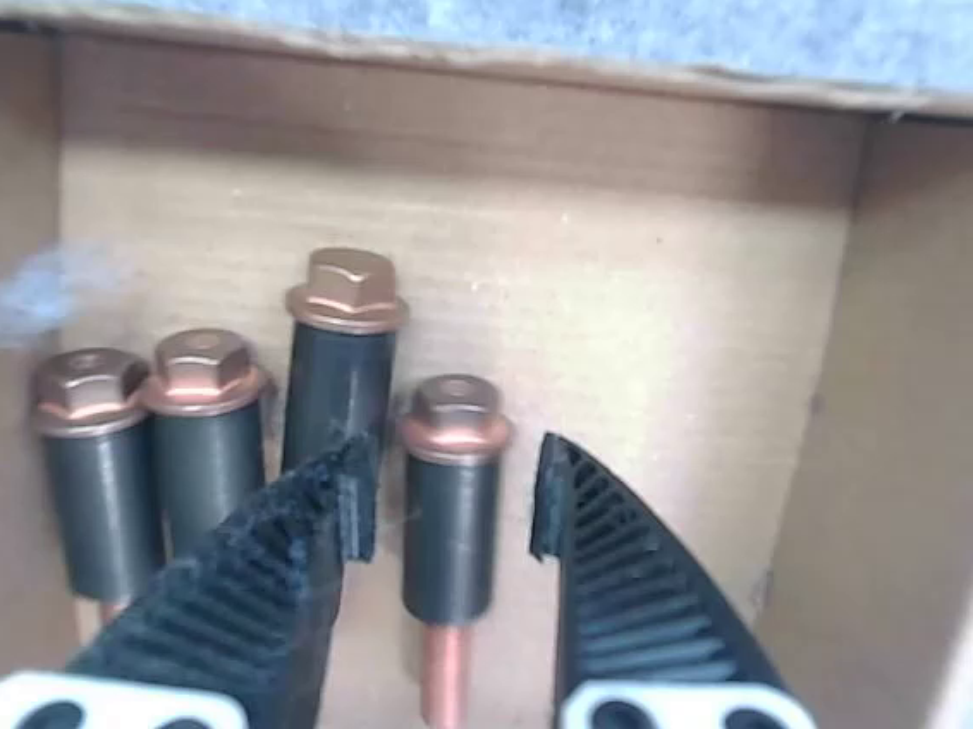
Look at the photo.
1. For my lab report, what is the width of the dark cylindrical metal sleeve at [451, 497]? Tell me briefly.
Maybe 1.6 centimetres.
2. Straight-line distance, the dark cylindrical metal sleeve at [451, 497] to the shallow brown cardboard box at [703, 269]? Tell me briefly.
I get 6.1 centimetres.
